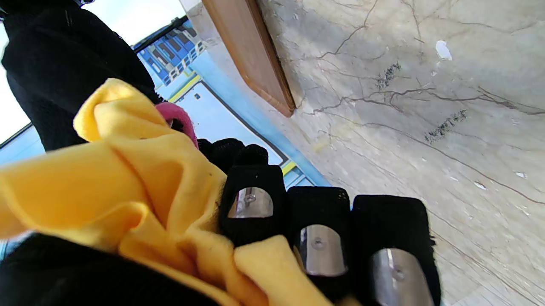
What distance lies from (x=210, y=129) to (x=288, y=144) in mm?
267

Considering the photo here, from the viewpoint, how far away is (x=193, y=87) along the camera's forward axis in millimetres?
849

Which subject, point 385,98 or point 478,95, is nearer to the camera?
point 478,95

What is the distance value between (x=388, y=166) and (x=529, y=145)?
0.453ft

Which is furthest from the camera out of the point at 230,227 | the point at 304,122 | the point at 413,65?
the point at 304,122

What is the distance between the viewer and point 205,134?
2.340 feet

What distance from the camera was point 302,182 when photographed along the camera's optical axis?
1.761 feet

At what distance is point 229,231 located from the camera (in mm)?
68

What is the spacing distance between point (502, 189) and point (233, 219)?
0.18 metres

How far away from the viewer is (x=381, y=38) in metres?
0.16

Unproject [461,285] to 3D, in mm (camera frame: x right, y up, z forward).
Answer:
(235, -150, 276)

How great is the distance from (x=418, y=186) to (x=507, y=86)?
5.42 inches

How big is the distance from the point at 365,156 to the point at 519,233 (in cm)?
15.3

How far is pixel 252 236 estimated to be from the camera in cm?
6.7

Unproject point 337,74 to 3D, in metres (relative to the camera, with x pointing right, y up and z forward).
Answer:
(0.071, 0.087, 0.233)

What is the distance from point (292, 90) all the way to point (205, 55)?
0.64m

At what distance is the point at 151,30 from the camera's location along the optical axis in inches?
37.21

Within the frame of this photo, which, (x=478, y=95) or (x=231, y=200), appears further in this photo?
(x=478, y=95)

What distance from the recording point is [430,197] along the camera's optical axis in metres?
0.22

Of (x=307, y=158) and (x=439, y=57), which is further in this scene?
(x=307, y=158)

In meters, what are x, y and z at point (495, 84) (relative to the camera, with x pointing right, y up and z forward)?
(0.117, 0.039, 0.117)

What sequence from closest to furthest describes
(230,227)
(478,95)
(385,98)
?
1. (230,227)
2. (478,95)
3. (385,98)

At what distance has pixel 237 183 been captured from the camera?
0.258 feet
